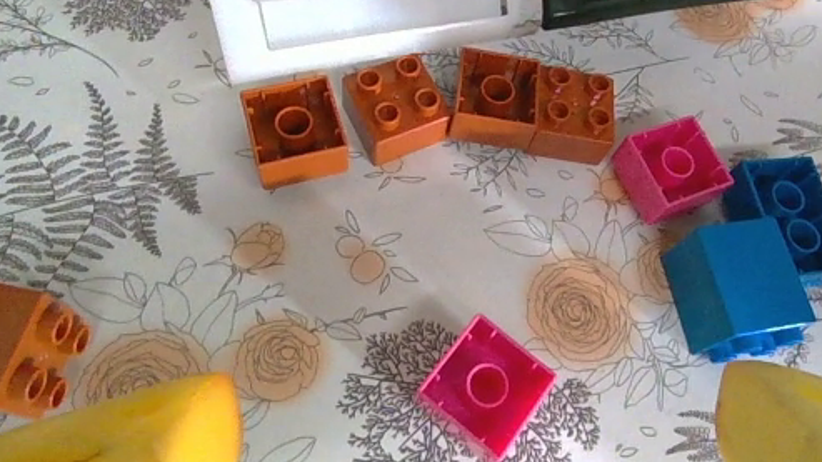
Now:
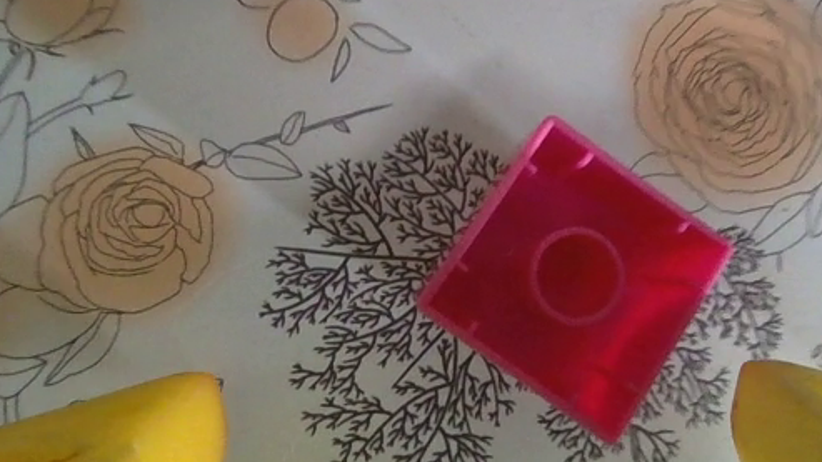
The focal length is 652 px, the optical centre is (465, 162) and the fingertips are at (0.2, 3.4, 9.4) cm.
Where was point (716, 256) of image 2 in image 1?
[548, 380]
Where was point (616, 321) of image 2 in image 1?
[504, 407]
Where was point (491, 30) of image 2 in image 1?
[457, 274]
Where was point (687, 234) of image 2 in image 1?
[536, 369]
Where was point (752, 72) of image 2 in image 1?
[587, 300]
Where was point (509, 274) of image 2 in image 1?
[457, 384]
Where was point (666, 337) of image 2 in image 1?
[525, 416]
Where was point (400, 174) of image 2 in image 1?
[409, 341]
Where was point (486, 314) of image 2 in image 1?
[446, 400]
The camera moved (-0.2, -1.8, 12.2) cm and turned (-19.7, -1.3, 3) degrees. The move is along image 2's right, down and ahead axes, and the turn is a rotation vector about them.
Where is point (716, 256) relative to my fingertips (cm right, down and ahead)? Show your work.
In image 1: (548, 380)
Lens distortion: small
With the camera's turn undone = (548, 380) rotated by (19.7, 1.3, -3) degrees = (564, 144)
Disparity in x = 564 − 716 = -152 px
Pixels from centre = 564 − 465 = 99 px
Depth = (focal length × move right − pixels from centre × move ahead) ÷ disparity = (652 × (-0.2) − 99 × 12.2) ÷ (-152) = (-130.4 − 1207.8) ÷ (-152) = -1338.2 ÷ (-152) = 8.8 cm
Right of the camera = (x − centre x) × depth ÷ focal length = (716 − 465) × 8.8 ÷ 652 = 3.4 cm
Down from the camera = (y − centre y) × depth ÷ focal length = (256 − 162) × 8.8 ÷ 652 = 1.3 cm
From the fingertips = (right, down, depth) − fingertips = (3.4, 1.3, 8.8) − (0.2, 3.4, 9.4) = (3.2, -2.1, -0.6) cm
Is that point where the fingertips would close? no
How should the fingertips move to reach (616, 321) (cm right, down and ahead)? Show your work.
In image 1: (504, 407)
Lens distortion: small
With the camera's turn undone = (504, 407) rotated by (19.7, 1.3, -3) degrees = (522, 170)
Disparity in y = 170 − 321 = -151 px
Pixels from centre = 170 − 162 = 8 px
Depth = (focal length × move down − pixels from centre × move ahead) ÷ disparity = (652 × (-1.8) − 8 × 12.2) ÷ (-151) = (-1173.6 − 97.6) ÷ (-151) = -1271.2 ÷ (-151) = 8.4 cm
Right of the camera = (x − centre x) × depth ÷ focal length = (616 − 465) × 8.4 ÷ 652 = 1.9 cm
Down from the camera = (y − centre y) × depth ÷ focal length = (321 − 162) × 8.4 ÷ 652 = 2.0 cm
From the fingertips = (right, down, depth) − fingertips = (1.9, 2.0, 8.4) − (0.2, 3.4, 9.4) = (1.7, -1.4, -1.0) cm
Is that point where the fingertips would close? maybe
